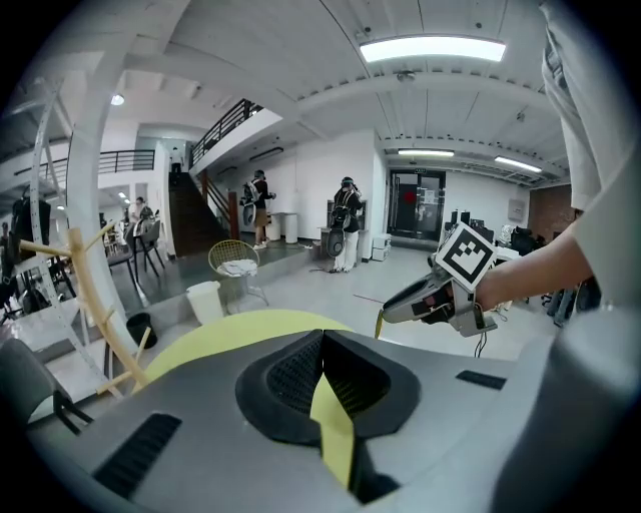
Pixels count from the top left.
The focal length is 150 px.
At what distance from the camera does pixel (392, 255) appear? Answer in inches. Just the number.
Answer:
148.3
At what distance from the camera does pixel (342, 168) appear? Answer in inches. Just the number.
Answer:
119.2
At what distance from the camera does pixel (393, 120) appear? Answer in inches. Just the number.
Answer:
85.1
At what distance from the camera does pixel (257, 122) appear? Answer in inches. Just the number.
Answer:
90.0
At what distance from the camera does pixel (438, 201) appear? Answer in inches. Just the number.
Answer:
160.2
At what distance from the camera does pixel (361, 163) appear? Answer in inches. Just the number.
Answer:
110.7
